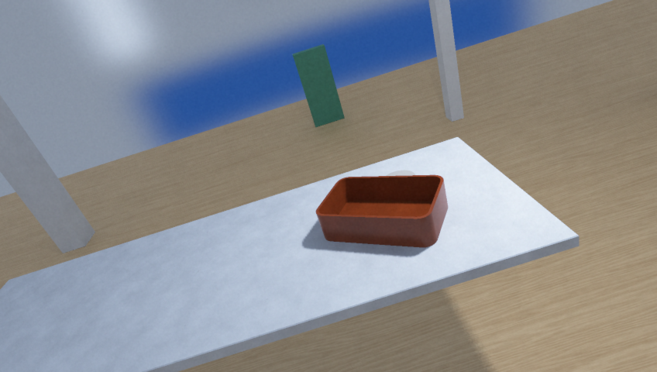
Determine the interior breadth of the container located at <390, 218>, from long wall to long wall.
16.7 cm

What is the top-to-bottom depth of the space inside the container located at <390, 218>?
7.3 cm

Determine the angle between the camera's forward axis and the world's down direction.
62°

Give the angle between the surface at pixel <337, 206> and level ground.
89°

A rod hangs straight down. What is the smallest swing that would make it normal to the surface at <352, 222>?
90°

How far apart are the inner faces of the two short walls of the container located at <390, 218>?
27.7 cm

